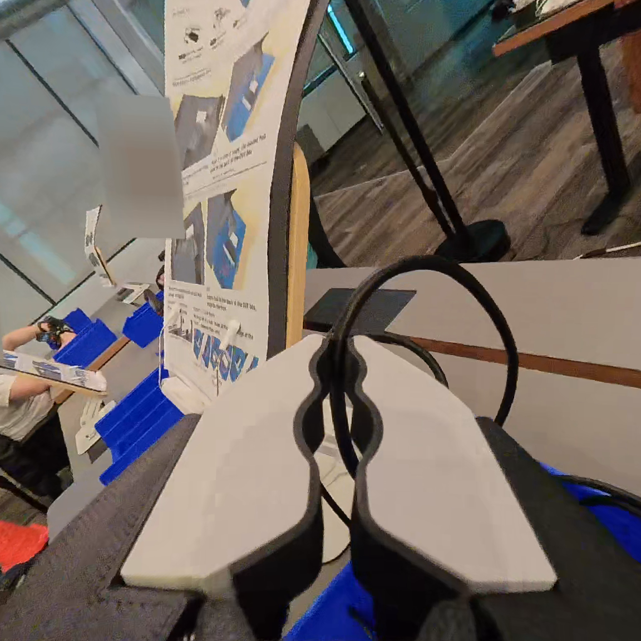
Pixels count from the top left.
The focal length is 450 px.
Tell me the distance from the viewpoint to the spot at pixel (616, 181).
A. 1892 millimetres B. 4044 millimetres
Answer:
A. 1892 millimetres
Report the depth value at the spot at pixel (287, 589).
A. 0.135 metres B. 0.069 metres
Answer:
B. 0.069 metres
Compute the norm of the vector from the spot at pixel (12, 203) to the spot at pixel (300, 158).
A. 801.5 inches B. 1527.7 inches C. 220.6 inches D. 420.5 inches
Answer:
C. 220.6 inches
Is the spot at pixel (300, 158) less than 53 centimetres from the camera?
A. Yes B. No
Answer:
A. Yes
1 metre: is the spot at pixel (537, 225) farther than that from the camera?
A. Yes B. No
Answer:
A. Yes
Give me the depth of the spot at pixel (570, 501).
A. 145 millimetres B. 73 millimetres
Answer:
B. 73 millimetres
